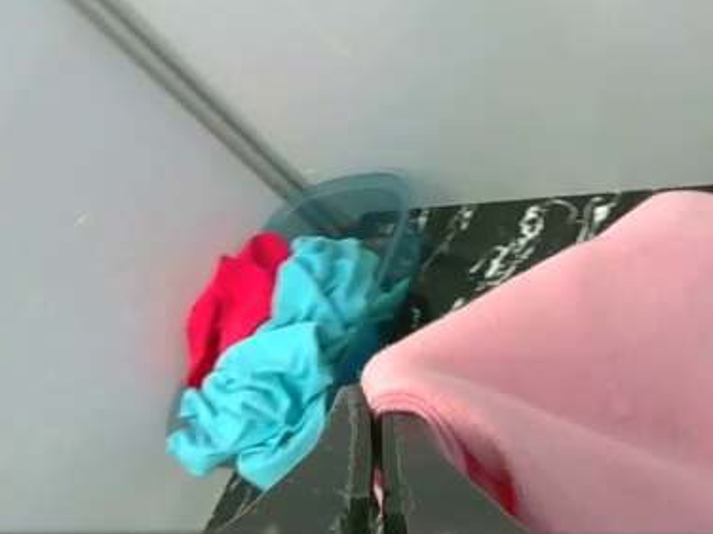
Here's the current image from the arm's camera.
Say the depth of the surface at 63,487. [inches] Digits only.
30.3
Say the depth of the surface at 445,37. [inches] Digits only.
25.0
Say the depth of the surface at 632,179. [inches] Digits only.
27.3
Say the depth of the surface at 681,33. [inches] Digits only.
20.9
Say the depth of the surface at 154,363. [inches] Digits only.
33.1
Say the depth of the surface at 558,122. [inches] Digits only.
26.3
